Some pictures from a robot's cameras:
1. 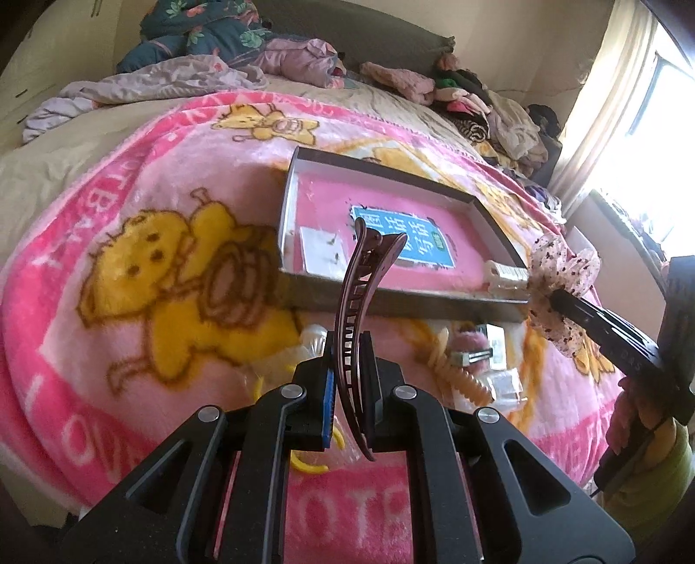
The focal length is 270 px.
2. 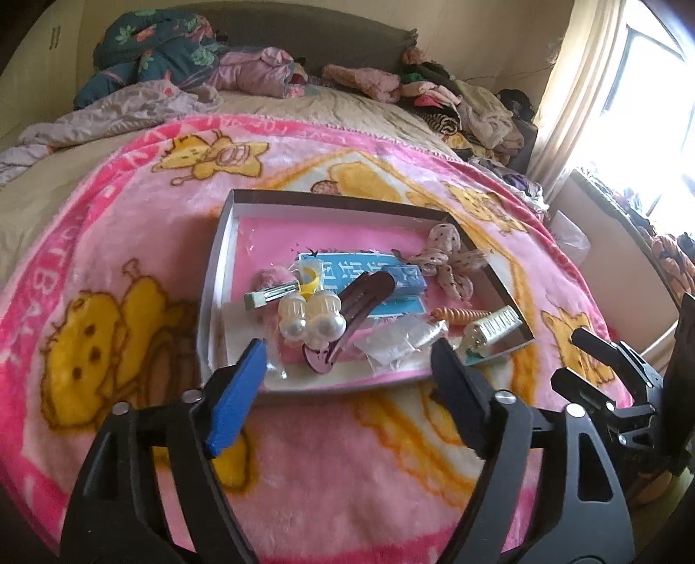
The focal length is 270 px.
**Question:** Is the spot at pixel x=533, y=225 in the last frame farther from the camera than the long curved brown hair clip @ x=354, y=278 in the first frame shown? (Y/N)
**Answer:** Y.

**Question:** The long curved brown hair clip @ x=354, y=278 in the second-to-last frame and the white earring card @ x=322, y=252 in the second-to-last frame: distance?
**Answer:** 0.14 m.

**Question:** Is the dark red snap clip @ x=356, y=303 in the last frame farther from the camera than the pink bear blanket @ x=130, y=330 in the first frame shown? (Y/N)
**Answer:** Y.

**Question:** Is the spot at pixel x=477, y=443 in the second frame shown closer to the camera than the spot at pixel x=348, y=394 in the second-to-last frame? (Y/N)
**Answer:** Y.

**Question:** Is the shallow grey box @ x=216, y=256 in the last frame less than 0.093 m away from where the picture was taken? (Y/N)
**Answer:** N.

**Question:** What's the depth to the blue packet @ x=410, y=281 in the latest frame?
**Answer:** 0.26 m.

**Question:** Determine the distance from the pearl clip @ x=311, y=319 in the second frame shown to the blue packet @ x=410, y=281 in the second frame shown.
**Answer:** 0.12 m.

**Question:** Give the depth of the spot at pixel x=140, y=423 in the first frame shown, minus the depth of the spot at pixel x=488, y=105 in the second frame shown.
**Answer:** -1.24 m.

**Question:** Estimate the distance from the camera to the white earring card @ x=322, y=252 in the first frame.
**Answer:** 0.23 m.

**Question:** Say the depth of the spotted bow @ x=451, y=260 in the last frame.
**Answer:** 0.30 m.

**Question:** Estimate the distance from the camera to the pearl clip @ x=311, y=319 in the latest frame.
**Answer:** 0.17 m.

